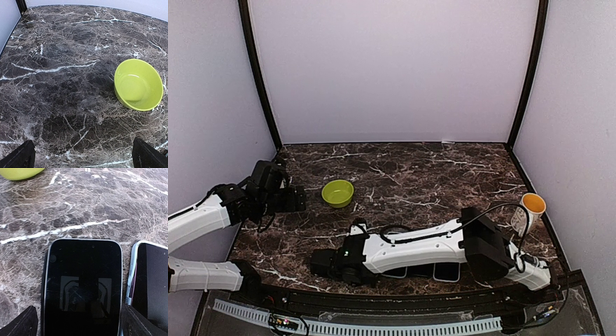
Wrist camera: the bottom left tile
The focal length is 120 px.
Input: Is the phone at (82, 287) within a radius of 1 cm around the gripper fingertips? Reply YES or NO.
Output: NO
